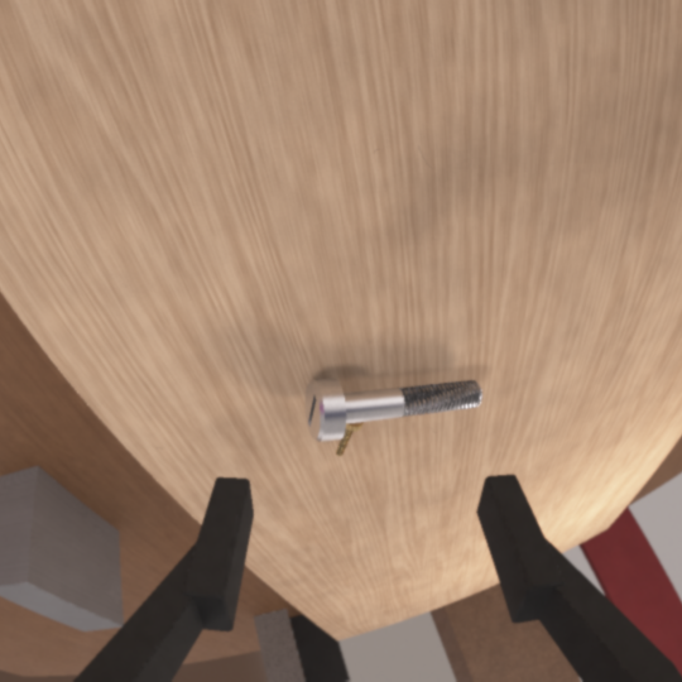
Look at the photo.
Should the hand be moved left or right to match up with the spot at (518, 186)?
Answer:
right
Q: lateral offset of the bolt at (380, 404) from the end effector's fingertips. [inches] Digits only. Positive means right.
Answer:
+0.8
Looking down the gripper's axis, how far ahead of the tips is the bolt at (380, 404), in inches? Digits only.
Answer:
6.0
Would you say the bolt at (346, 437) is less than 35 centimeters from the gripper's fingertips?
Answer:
yep
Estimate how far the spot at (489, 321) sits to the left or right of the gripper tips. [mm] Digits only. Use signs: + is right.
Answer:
+94
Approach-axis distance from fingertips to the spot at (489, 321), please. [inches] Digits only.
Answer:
7.3
